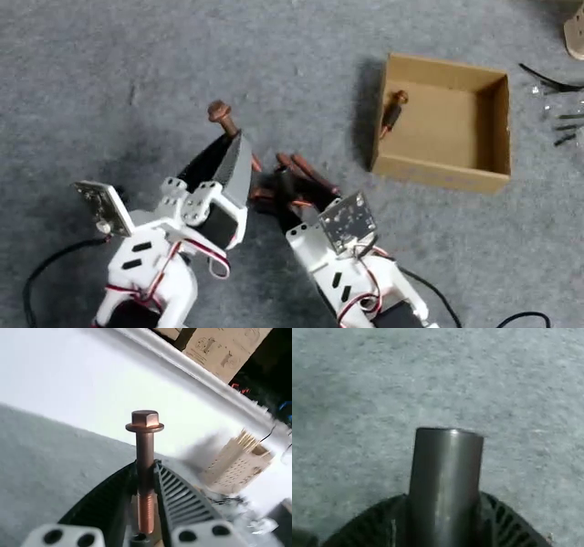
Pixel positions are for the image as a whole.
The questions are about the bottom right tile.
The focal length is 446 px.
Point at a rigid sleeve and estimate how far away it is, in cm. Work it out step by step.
Location: (444, 481)
Endpoints: (408, 497), (476, 502)
Apparent size = √((476 - 408)² + (502 - 497)²) = 68 px
Physical size ≈ 1.9 cm
Depth = focal length × physical size / apparent size = 446 × 1.9 / 68 = 12.5 cm
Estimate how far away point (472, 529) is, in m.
0.124
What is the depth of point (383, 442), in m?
0.277
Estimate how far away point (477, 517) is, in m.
0.123
